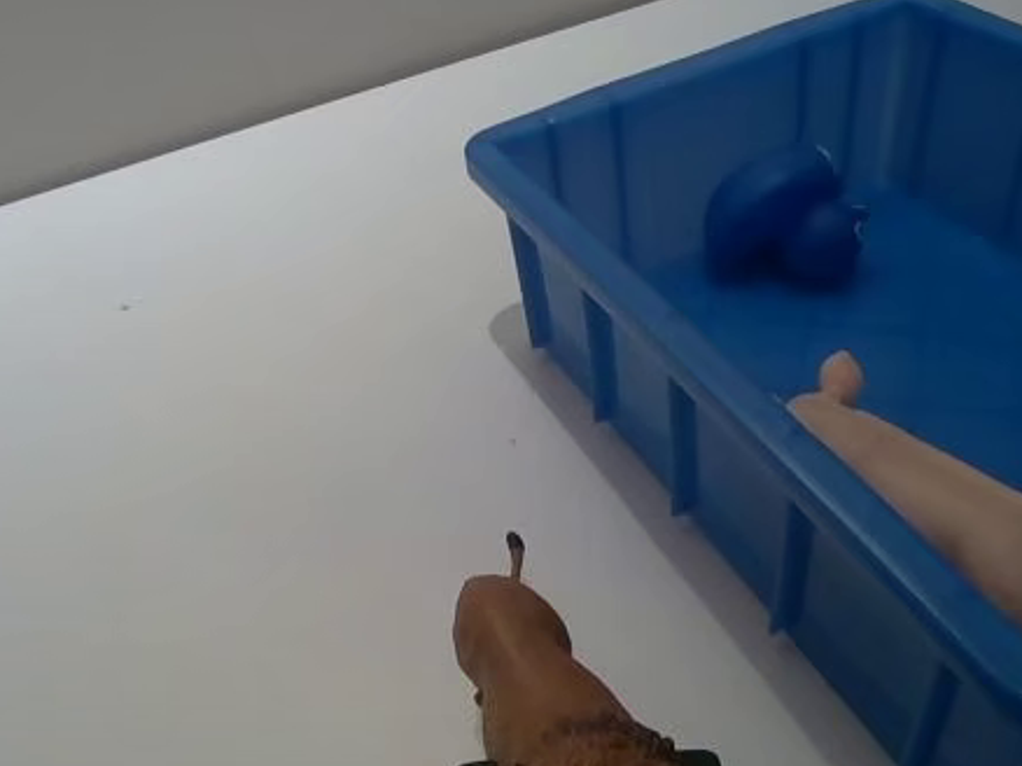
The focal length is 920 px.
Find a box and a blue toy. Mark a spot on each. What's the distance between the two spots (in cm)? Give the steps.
Box: at (724, 475), depth ≈ 21.7 cm
Blue toy: at (782, 213), depth ≈ 29.6 cm
Gap across the image ≈ 9.2 cm
Depth gap = 29.6 - 21.7 = 7.9 cm
Straight-line distance = sqrt(gap across the image^2 + depth gap^2) = sqrt(9.2^2 + 7.9^2) = 12.1 cm
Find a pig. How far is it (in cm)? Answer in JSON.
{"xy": [955, 510], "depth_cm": 17.8}
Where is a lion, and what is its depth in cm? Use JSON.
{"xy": [570, 741], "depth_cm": 15.9}
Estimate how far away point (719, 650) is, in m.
0.221
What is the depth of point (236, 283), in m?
0.360
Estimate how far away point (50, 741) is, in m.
0.221
